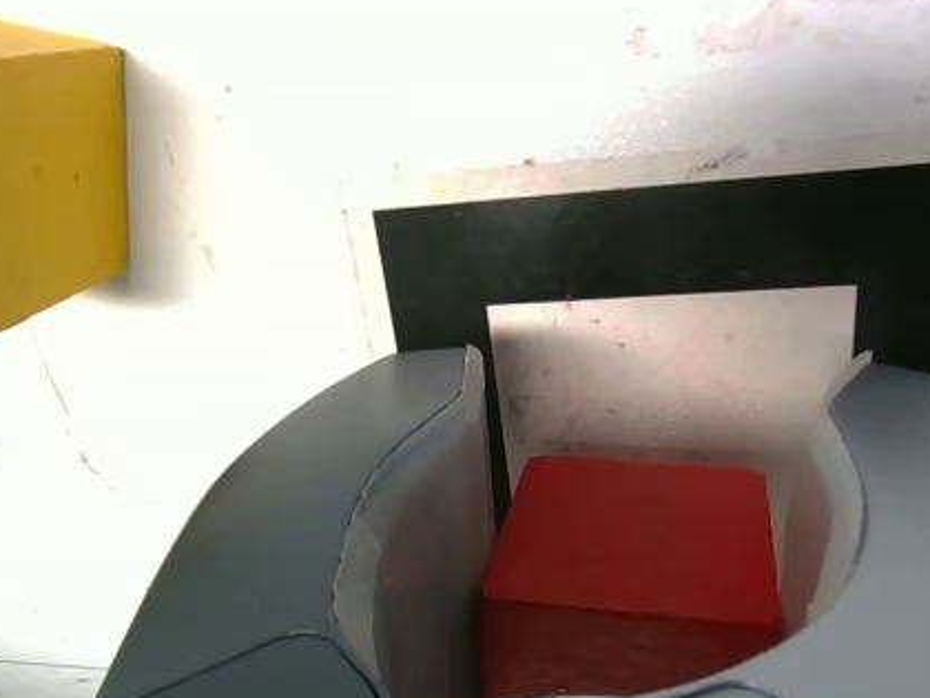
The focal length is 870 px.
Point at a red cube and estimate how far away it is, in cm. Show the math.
Pixel: (629, 579)
Edges: (485, 581), (773, 565)
Size in the image = sqrt((773 - 485)^2 + (581 - 565)^2) = 288 px
Physical size: about 3.9 cm
Depth = focal length * physical size / size in the image = 870 * 3.9 / 288 = 11.8 cm
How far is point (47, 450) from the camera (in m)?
0.193
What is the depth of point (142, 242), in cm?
16.3
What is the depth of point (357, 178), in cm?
14.9
